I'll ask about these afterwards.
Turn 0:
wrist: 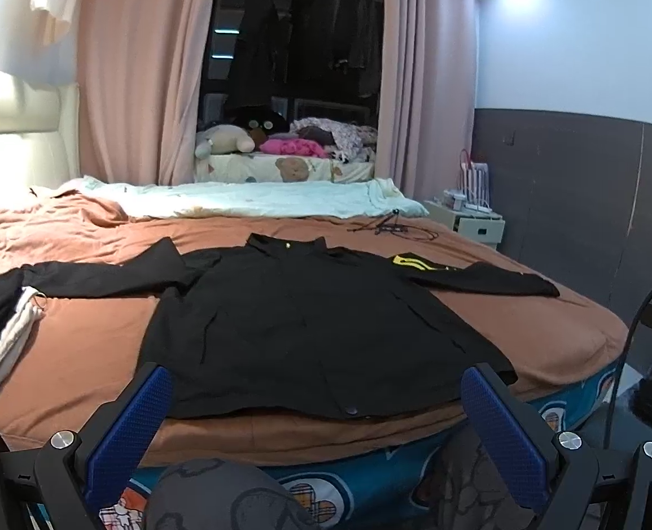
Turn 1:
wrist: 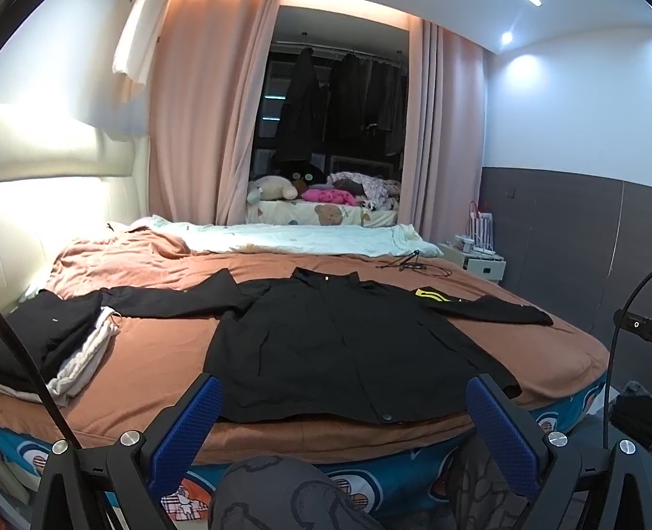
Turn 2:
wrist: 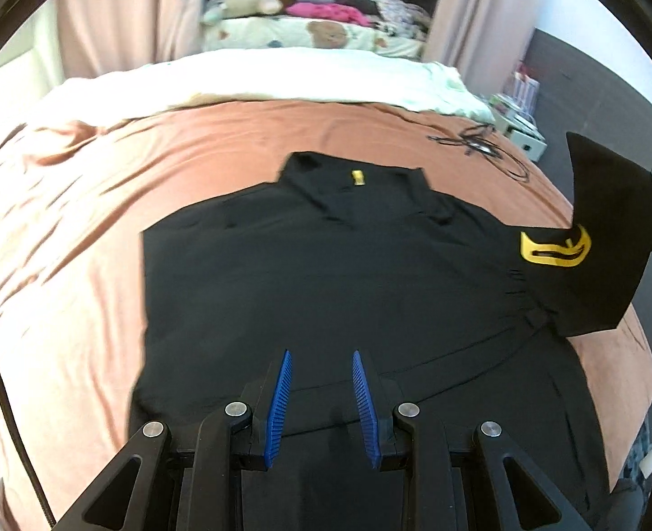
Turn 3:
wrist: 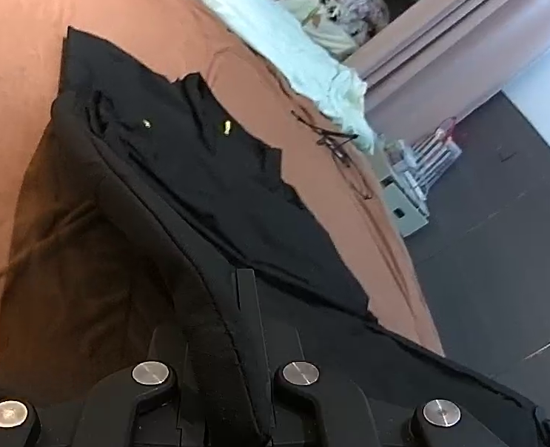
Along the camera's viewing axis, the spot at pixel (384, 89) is 1999 mm out.
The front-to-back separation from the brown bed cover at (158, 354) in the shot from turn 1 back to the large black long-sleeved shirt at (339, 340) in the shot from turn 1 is 103 mm.
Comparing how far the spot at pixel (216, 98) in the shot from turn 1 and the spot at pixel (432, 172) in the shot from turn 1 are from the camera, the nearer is the spot at pixel (216, 98) in the shot from turn 1.
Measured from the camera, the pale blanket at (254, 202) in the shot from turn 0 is 1404 mm away.
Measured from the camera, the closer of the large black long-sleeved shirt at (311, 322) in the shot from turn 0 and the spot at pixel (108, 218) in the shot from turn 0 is the large black long-sleeved shirt at (311, 322) in the shot from turn 0.
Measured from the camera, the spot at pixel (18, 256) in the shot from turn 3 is 304 mm away.
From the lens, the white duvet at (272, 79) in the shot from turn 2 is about 590 mm away.
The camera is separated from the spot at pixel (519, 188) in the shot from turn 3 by 1930 mm.
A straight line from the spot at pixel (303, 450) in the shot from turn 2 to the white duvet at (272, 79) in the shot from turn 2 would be 759 mm long.
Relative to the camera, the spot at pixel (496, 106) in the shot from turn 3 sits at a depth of 2188 mm.
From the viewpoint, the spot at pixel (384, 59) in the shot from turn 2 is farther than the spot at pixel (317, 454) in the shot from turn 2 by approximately 708 mm.
